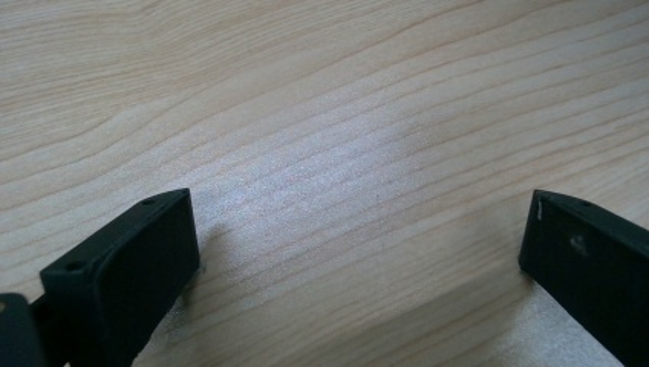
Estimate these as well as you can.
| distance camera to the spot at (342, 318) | 91 millimeters |
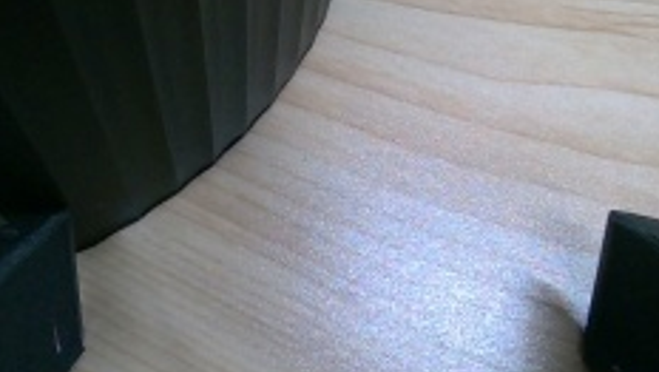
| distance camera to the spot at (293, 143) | 119 millimeters |
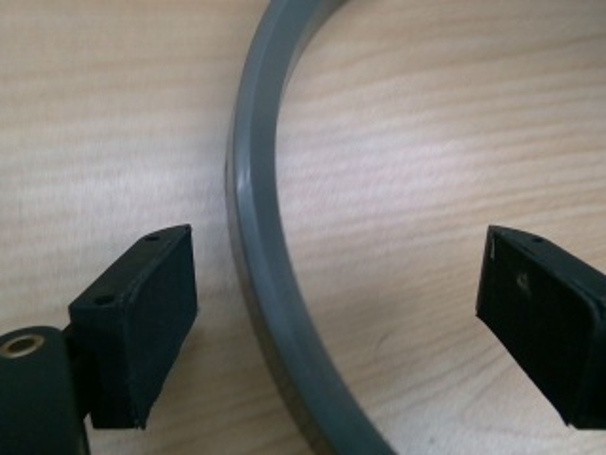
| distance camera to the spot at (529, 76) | 164 millimeters |
